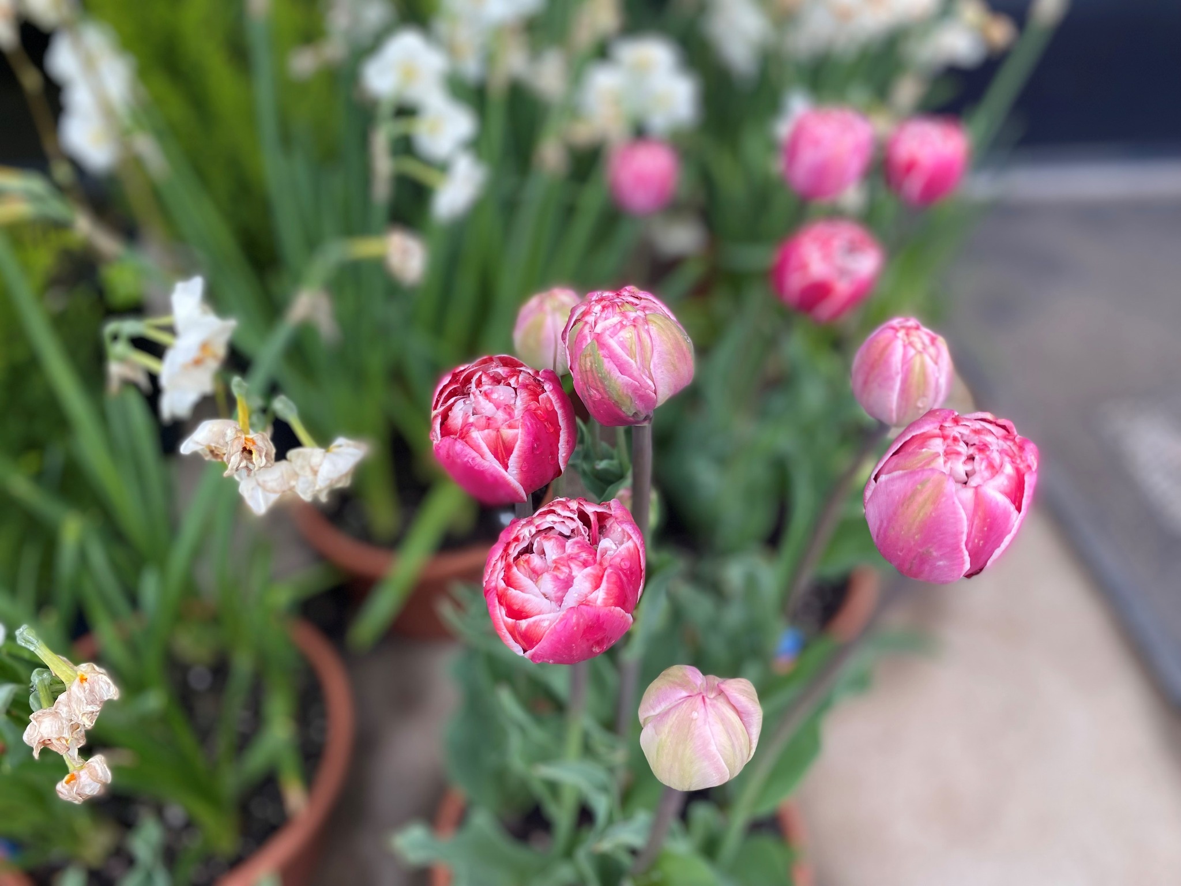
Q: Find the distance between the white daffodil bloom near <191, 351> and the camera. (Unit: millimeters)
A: 477mm.
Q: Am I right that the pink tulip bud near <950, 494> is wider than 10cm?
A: No
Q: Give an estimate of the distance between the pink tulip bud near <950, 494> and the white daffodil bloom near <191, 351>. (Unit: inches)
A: Around 11.4in.
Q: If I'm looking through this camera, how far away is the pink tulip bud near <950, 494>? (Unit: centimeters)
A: Somewhere near 38.2cm.
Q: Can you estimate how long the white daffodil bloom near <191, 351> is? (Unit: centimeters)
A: Roughly 5.5cm at its longest.
